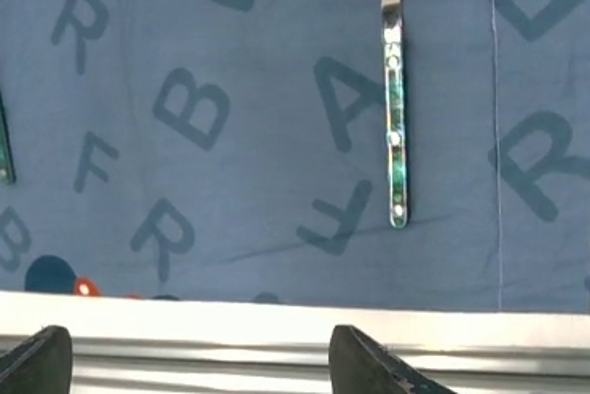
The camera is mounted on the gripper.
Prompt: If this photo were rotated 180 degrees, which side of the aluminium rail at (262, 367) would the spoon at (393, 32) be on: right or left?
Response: Left

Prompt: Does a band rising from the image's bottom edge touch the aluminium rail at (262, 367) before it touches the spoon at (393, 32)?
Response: Yes

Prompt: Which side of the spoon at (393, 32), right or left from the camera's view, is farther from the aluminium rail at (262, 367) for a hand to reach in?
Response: Right

